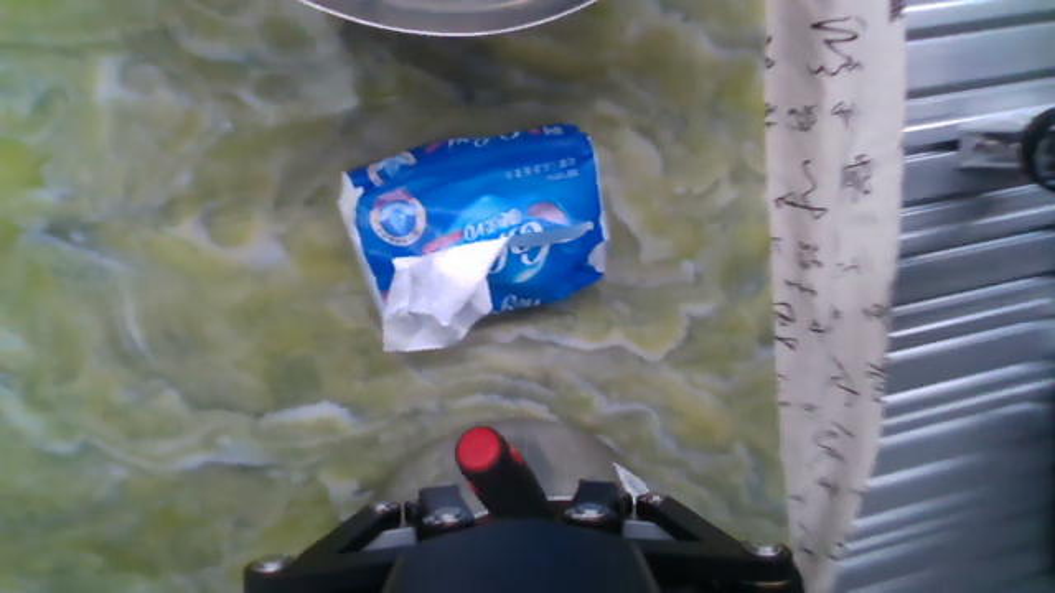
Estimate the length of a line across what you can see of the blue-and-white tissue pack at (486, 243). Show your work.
Actual span ≈ 10.5 cm
Edges: (453, 138), (508, 310)
Apparent span = sqrt((508 - 453)^2 + (310 - 138)^2) = 181 px
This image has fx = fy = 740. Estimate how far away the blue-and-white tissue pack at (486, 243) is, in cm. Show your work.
Distance = focal length * actual span / apparent span = 740 * 10.5 / 181 = 42.9 cm
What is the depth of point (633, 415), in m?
0.53
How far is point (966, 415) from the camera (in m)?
0.57
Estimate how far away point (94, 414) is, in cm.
48.1
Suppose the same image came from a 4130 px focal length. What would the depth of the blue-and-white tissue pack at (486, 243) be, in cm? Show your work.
Distance = focal length * actual span / apparent span = 4130 * 10.5 / 181 = 239.6 cm
